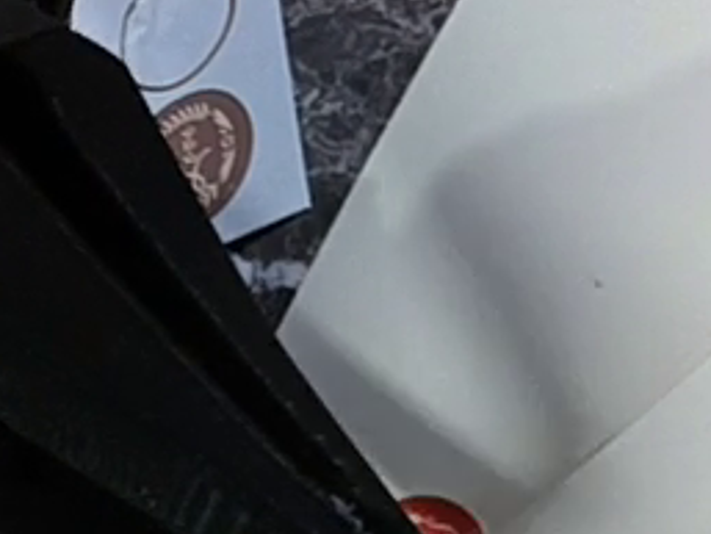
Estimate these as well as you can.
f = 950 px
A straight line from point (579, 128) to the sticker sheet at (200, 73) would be 0.091 m long.
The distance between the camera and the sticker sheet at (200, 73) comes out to 0.201 m.
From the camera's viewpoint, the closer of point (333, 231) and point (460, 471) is point (460, 471).
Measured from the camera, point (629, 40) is 0.144 m away.
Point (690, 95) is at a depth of 0.135 m.
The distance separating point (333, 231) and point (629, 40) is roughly 0.061 m.
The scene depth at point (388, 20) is 0.176 m.
